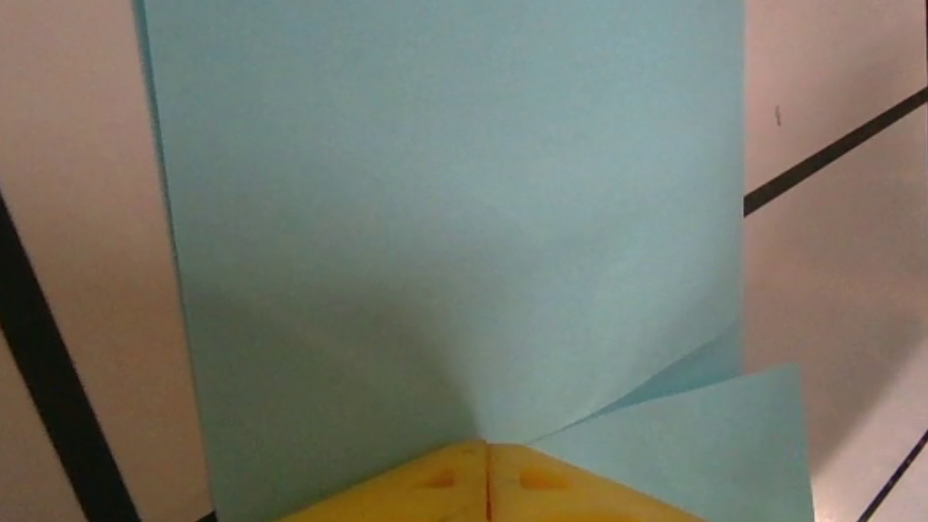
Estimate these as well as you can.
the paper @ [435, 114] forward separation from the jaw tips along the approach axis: 1.3 cm.
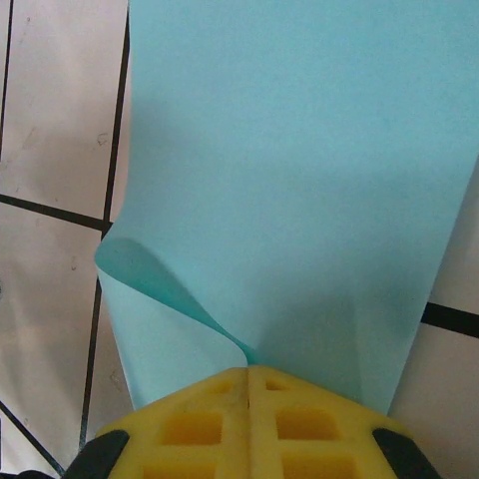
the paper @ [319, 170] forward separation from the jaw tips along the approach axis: 1.7 cm.
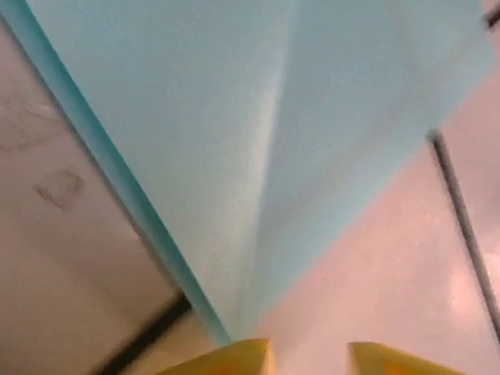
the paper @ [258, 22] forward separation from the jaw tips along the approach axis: 2.8 cm.
